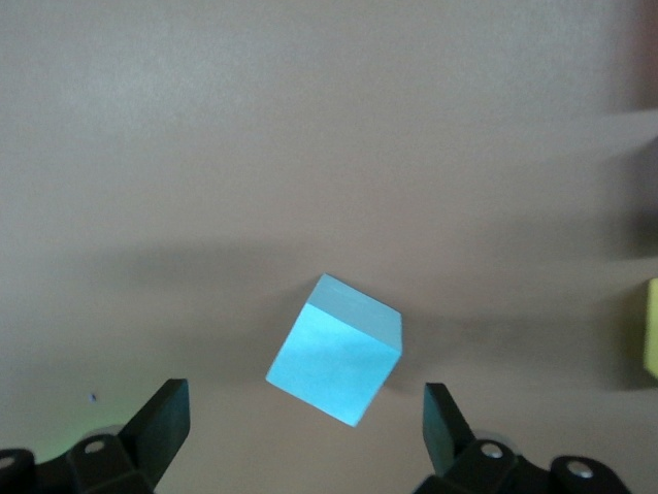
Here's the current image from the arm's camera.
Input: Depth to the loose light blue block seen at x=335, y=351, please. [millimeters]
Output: 229 mm
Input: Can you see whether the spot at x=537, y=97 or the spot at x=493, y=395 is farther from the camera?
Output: The spot at x=493, y=395
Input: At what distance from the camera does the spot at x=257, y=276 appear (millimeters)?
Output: 290 mm
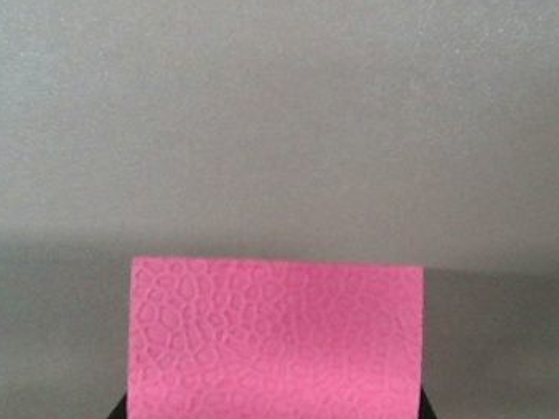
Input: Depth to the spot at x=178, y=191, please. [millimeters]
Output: 197 mm
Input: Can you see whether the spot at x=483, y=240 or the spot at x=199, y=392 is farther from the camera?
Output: The spot at x=483, y=240
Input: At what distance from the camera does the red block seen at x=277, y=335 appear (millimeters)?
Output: 128 mm
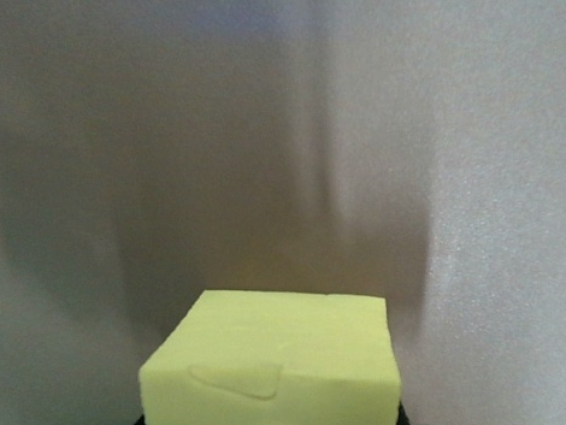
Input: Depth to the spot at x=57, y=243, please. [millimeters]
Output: 168 mm
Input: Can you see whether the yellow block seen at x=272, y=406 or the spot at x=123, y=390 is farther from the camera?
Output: The spot at x=123, y=390
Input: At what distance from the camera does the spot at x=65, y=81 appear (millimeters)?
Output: 153 mm
